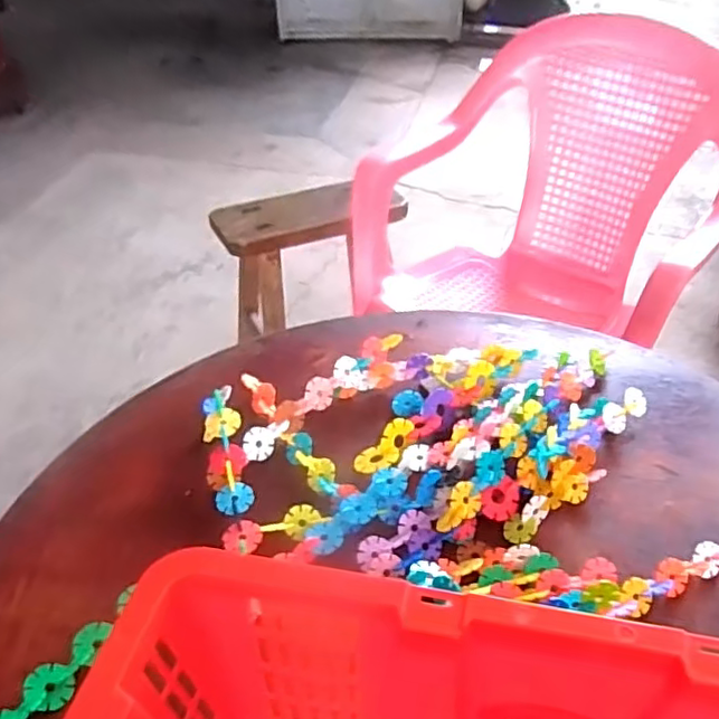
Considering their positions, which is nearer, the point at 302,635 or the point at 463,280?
the point at 302,635

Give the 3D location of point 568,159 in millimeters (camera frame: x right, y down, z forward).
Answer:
(360, -324, 1197)

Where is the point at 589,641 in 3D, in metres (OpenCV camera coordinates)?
(0.124, 0.150, 0.325)

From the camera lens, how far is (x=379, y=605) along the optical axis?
1.140 feet

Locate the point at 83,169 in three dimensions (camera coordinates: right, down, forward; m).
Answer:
(-0.845, -0.554, 2.372)

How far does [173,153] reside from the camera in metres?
2.44

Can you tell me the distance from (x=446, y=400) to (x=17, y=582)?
41.1 centimetres

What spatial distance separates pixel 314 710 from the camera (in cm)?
42.0

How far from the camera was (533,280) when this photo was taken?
4.043 feet

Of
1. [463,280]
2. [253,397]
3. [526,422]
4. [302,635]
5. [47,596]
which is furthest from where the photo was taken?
[463,280]

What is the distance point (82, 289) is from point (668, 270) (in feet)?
4.87

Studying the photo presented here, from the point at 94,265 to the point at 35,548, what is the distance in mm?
1503

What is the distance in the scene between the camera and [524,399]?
25.16 inches

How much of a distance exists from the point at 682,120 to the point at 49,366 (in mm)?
1348

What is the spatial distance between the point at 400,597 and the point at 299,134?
2.39 meters

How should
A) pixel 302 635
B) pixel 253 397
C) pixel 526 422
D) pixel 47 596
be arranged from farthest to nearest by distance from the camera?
pixel 253 397 > pixel 526 422 > pixel 47 596 > pixel 302 635

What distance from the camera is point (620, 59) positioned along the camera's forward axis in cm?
112.4

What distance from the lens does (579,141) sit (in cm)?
118.2

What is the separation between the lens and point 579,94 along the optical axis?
3.815 ft

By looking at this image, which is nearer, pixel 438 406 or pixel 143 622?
pixel 143 622

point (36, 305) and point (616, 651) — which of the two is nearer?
point (616, 651)

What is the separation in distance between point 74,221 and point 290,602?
1979 mm

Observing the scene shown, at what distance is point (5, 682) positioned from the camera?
0.48 metres
